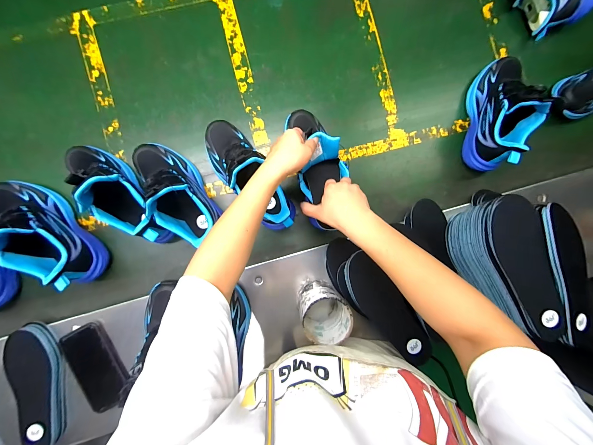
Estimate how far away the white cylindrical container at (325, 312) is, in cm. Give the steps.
Edges: (323, 281), (323, 344)
True span across the line of sight ≈ 11.8 cm
Span in pixels = 344 − 281 = 63 px
Focal length ≈ 250 px
Depth = focal length × true span / span in pixels = 250 × 11.8 / 63 = 46.8 cm
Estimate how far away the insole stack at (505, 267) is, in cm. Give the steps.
Edges: (508, 193), (547, 341)
True span across the line of sight ≈ 27.8 cm
Span in pixels = √((547 − 508)² + (341 − 193)²) = 153 px
Depth = focal length × true span / span in pixels = 250 × 27.8 / 153 = 45.4 cm
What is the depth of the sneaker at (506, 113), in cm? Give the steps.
Edges: (509, 56), (509, 163)
True span across the line of sight ≈ 22.2 cm
Span in pixels = 163 − 56 = 107 px
Depth = focal length × true span / span in pixels = 250 × 22.2 / 107 = 51.9 cm
